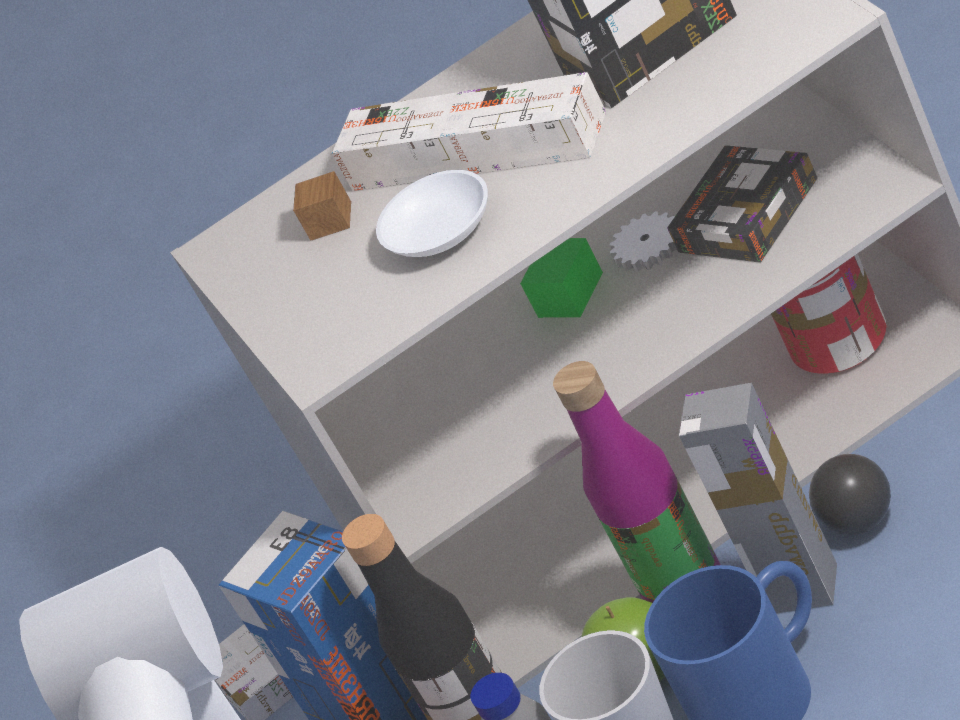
Question: Checking: how far is pixel (566,252) from my camera right now, in feet? Reply in plain English.
Answer: About 6.8 feet.

Question: Tell me how far into the scene the gear at (643,242) sits, measured from the camera. [feet] Reply in plain English.
Answer: About 6.9 feet.

Question: Which is farther out, pixel (95,65) or the box at (317,623)? Reply in plain English.
Answer: The farther one is pixel (95,65).

Question: Compute the depth of the block at (562,280) in camera coordinates. [feet] Reply in plain English.
Answer: 6.7 feet or so.

Question: Between the box at (317,623) and the block at (562,280), what's the distance, in feet? Reply in plain English.
Answer: ~1.0 feet

Question: Please determine how far apart the gear at (643,242) and pixel (123,649) are. [feet] Reply in plain English.
Answer: I'd say 2.3 feet.

Question: Need depth of pixel (212,253) from the camera. [feet] Reply in plain English.
Answer: Looks like 6.7 feet.

Question: Is the distance from the camera to pixel (203,225) greater than the distance to pixel (648,513)?
Answer: Yep.

